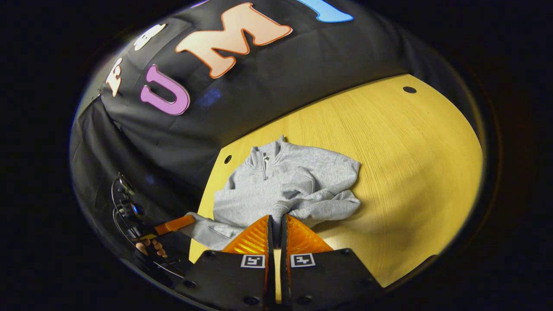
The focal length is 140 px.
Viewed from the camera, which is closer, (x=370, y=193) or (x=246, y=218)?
(x=370, y=193)

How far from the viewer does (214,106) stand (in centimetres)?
45.6

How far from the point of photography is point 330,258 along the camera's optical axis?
59 millimetres

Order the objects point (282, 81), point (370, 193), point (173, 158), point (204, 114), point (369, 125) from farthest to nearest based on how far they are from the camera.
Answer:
point (173, 158) → point (204, 114) → point (282, 81) → point (369, 125) → point (370, 193)

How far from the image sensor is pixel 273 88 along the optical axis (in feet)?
1.372

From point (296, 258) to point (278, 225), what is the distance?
63 mm

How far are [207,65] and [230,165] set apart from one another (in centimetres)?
49.2

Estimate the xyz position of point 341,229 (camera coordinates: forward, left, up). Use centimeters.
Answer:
(22.0, -12.9, -15.7)

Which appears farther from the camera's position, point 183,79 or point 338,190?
point 183,79

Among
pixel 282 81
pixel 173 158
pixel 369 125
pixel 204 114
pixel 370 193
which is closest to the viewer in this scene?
pixel 370 193

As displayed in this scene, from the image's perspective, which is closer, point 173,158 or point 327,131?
point 327,131

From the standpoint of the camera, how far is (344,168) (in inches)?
10.64

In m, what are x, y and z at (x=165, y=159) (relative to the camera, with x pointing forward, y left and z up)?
(0.600, 0.634, 0.000)

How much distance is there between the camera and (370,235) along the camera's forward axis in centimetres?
17.7

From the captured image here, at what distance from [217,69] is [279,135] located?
0.365 m

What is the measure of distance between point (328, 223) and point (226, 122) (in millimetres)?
552

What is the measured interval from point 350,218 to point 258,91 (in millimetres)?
491

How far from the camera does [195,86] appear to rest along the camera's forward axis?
36.6 cm

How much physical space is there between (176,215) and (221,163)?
2.211 ft

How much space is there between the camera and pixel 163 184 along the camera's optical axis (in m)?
0.706

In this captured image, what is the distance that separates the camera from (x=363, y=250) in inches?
6.42

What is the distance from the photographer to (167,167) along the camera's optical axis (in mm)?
644

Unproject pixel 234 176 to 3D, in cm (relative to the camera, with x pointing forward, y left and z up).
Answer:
(51.3, 16.5, -7.6)
